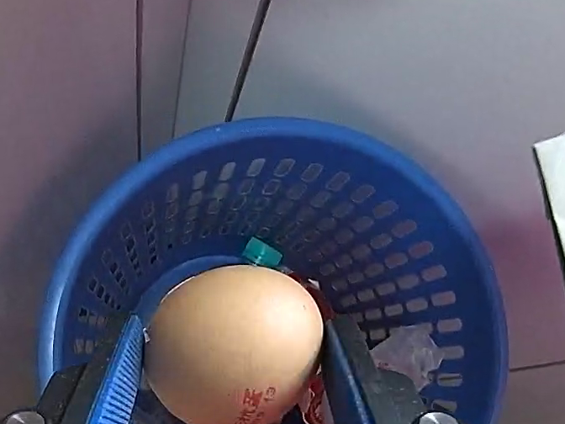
Query: If two balls were rolled at equal speed straight from the camera, one to the brown eggshell and one to the teal cap near (x=261, y=251), which object would be hit first, the teal cap near (x=261, y=251) or the brown eggshell?
Result: the brown eggshell
Query: With two side-by-side cameras at this spot, which would have the smaller pixel offset between views: the brown eggshell or the teal cap near (x=261, y=251)?
Result: the teal cap
